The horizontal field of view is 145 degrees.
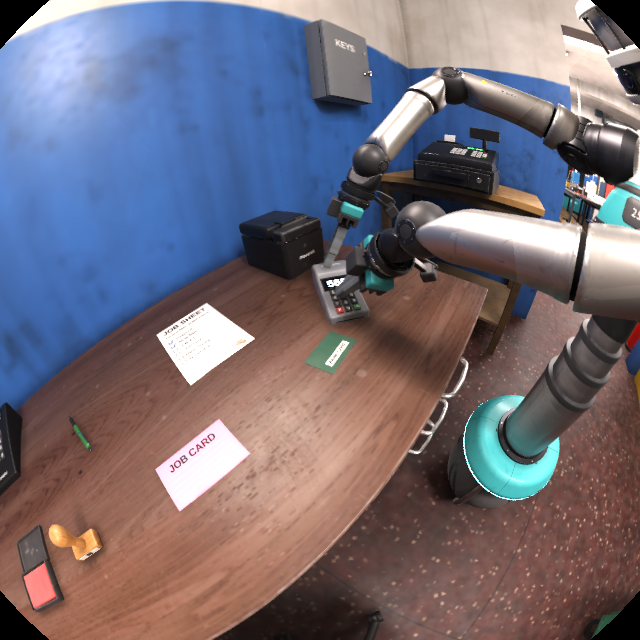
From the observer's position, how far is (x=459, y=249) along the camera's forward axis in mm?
208

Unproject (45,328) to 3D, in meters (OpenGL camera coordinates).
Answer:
(-0.701, -0.022, -0.368)

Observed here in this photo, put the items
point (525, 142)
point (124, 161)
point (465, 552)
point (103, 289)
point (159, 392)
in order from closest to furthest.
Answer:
point (159, 392)
point (124, 161)
point (103, 289)
point (465, 552)
point (525, 142)

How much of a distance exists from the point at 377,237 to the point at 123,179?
2.023ft

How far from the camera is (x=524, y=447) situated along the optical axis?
1.457 ft

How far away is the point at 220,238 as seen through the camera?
2.344 feet

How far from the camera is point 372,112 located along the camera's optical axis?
963mm

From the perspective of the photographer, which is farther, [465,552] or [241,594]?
[465,552]

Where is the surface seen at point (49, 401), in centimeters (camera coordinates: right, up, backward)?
(-65.9, -19.9, -33.5)

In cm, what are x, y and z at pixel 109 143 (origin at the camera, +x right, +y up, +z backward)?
(-50.4, 42.2, -34.5)

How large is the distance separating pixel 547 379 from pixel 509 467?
274mm

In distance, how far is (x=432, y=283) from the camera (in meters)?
0.56

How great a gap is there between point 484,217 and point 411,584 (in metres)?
1.06

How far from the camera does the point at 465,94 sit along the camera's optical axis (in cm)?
29.1

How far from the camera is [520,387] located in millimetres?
1040

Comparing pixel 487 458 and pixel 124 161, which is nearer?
pixel 124 161

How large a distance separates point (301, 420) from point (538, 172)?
5.743ft

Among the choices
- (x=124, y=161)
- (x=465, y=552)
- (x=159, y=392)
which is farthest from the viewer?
(x=465, y=552)

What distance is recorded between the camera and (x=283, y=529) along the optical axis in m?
0.21

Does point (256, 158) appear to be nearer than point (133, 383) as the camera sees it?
No

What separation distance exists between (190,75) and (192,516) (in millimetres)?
942

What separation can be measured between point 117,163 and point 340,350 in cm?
68.0

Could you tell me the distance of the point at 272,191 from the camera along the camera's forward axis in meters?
0.78
